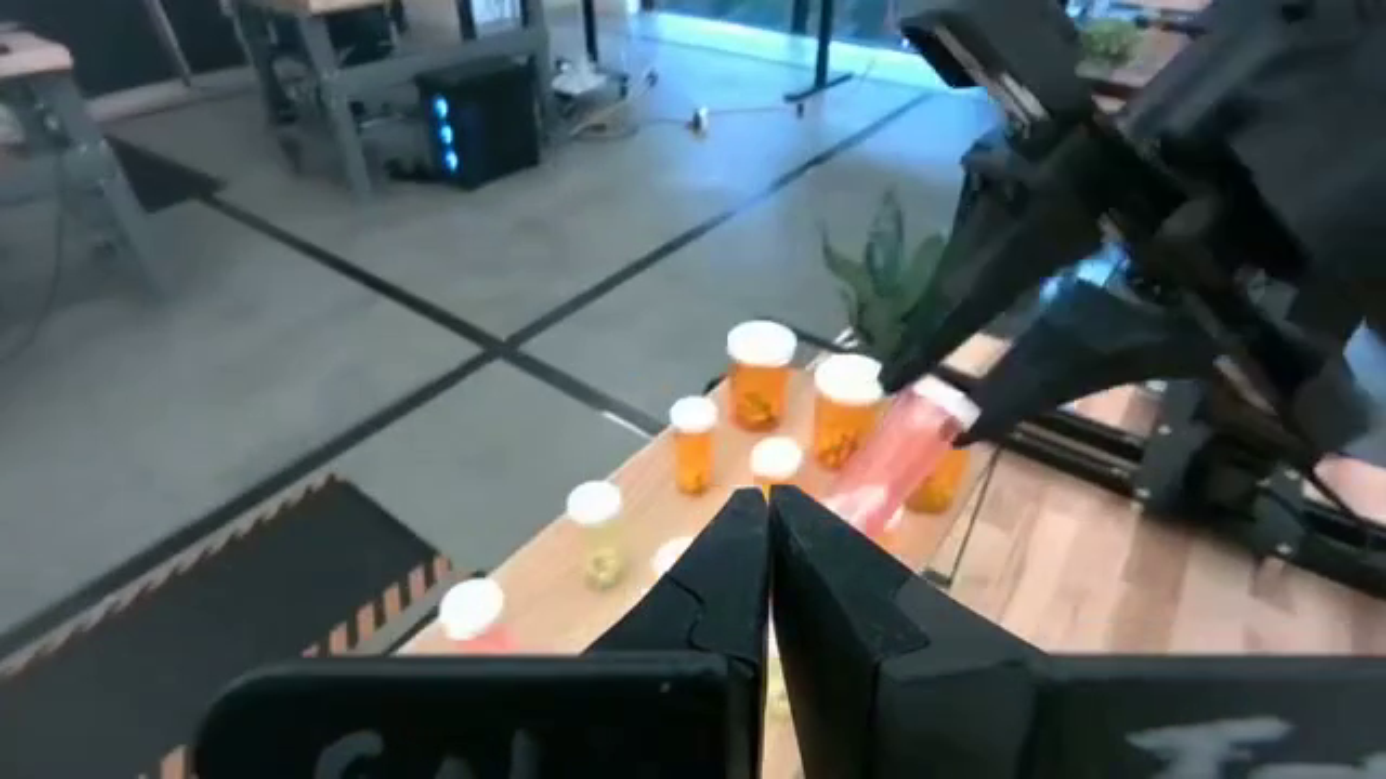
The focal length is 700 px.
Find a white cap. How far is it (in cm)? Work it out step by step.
Pixel: (473, 602)
Opposite edges: (442, 623), (502, 593)
Apparent span = √((502 − 442)² + (623 − 593)²) = 67 px
Actual span ≈ 2.8 cm
Distance = focal length × actual span / apparent span = 700 × 2.8 / 67 = 29.3 cm
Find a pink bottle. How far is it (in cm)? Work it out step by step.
Pixel: (932, 414)
Opposite edges: (875, 434), (926, 475)
Apparent span = √((926 − 875)² + (475 − 434)²) = 65 px
Actual span ≈ 2.1 cm
Distance = focal length × actual span / apparent span = 700 × 2.1 / 65 = 22.6 cm
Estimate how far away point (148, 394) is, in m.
2.140
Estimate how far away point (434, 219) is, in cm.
312.2
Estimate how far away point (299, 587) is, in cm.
158.4
